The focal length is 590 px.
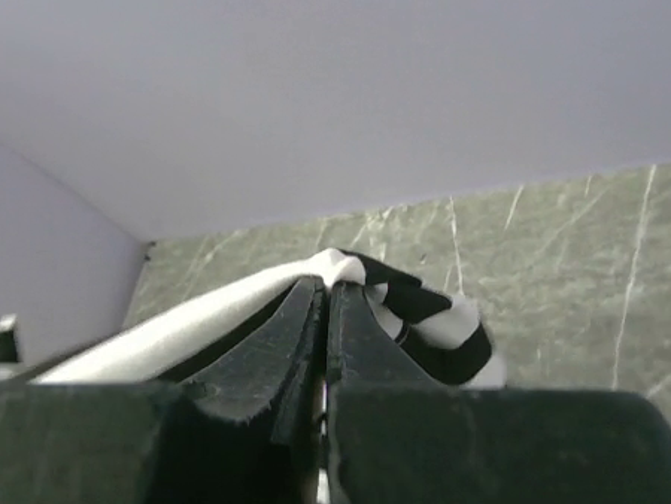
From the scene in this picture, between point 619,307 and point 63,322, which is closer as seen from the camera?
point 619,307

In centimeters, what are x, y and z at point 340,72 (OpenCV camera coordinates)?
(0.6, -19.0, 60.9)

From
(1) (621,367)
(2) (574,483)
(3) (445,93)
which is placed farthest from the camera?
(3) (445,93)

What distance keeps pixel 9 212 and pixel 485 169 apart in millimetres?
680

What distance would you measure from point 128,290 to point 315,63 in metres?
0.61

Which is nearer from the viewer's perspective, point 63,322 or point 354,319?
point 354,319

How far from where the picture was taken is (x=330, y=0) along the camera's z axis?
0.53 m

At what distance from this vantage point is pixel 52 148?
84.8cm

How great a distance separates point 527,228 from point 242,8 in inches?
15.81

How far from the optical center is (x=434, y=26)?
0.54m

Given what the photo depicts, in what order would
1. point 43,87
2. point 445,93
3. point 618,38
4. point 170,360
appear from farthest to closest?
point 43,87, point 445,93, point 618,38, point 170,360

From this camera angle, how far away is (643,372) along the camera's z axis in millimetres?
555

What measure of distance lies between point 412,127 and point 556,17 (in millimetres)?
210

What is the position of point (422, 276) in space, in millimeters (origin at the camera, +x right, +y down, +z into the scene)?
(108, 30, 726)

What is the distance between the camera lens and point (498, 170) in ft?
2.33

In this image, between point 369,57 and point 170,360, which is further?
point 369,57

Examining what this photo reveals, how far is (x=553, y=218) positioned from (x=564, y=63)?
7.68 inches

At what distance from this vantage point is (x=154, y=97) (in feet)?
2.31

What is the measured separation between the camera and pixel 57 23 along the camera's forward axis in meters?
0.62

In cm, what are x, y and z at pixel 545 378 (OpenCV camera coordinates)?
(21.3, 12.7, 59.8)

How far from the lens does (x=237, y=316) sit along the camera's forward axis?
0.620 ft

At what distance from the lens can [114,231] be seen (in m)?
1.02

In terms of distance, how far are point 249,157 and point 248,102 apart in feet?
0.36
